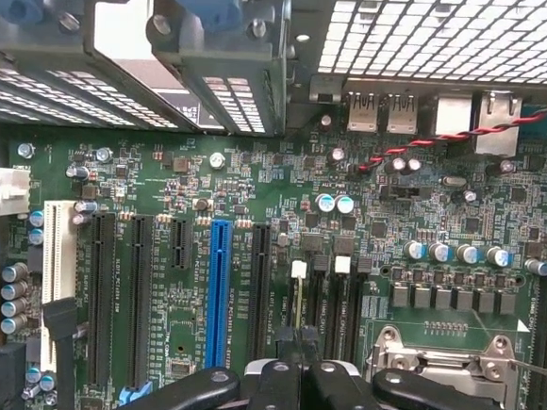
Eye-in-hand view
Between the white latch @ [298, 268] and the spot at [301, 51], the object deeper in the scene is the white latch @ [298, 268].
In this image, the motherboard @ [271, 187] is behind the spot at [252, 70] by roughly 0.10 m.
From the spot at [57, 382] to the ram @ [298, 299] it is 0.13 m.
